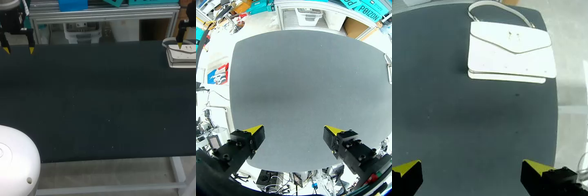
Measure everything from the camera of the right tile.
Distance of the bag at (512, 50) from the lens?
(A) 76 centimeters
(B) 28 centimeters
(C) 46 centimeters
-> (B) 28 centimeters
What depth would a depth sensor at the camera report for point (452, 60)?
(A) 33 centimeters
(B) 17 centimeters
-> (A) 33 centimeters
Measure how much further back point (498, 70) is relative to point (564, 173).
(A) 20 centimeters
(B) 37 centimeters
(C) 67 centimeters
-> (A) 20 centimeters
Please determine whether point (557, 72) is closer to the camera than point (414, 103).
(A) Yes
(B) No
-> (B) No
